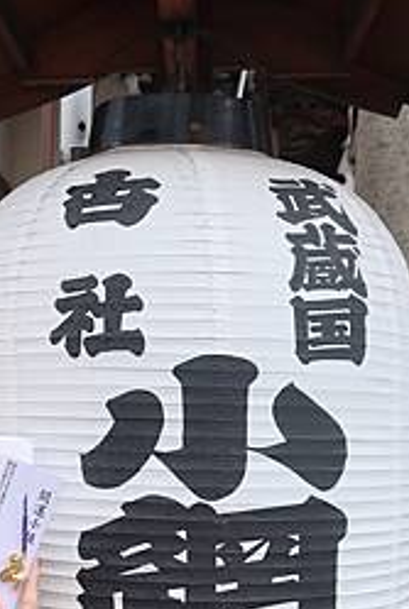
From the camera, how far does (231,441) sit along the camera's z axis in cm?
161

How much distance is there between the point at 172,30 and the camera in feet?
6.92

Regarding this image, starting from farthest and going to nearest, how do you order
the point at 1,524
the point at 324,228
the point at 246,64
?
the point at 246,64 > the point at 324,228 > the point at 1,524

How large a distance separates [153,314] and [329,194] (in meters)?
0.45

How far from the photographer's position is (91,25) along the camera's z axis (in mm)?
2343

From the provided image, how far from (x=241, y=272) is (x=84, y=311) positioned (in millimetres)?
270

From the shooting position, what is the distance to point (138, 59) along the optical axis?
2.31 metres

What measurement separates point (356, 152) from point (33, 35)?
1457 mm

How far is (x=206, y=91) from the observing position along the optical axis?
2159 mm

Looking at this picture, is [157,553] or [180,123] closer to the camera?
[157,553]

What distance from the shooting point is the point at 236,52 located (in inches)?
90.2

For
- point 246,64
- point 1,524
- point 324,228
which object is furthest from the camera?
point 246,64

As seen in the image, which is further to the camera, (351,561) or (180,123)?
(180,123)

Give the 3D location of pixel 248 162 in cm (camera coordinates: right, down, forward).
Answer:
(8, -25, 188)

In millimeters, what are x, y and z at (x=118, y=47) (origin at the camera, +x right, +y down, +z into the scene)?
(-198, -570, 2317)

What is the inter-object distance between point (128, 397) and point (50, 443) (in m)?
0.16

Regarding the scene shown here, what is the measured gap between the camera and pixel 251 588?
1589 mm

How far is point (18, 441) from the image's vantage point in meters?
1.54

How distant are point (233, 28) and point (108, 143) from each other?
1.61ft

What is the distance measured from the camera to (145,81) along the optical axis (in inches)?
99.6

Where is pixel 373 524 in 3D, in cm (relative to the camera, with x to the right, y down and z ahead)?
(30, 39, 173)

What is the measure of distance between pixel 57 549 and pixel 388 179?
7.09ft

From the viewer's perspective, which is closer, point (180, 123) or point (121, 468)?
point (121, 468)
